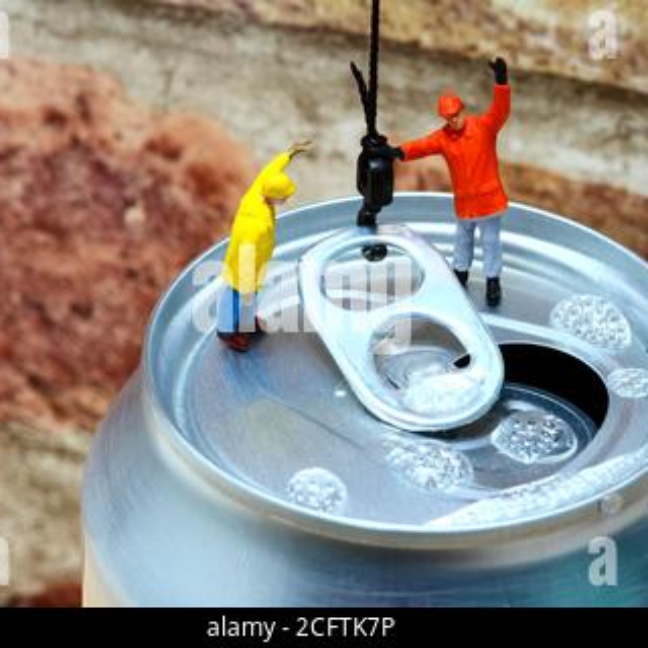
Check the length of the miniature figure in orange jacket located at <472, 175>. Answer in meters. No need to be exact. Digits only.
0.02

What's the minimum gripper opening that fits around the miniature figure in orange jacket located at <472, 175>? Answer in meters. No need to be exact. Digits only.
0.01

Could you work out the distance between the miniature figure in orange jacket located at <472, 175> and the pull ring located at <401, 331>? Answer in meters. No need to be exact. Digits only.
0.02

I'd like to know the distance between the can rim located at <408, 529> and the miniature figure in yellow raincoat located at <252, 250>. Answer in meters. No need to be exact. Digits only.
0.04

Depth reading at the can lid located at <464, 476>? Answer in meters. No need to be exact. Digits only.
0.26

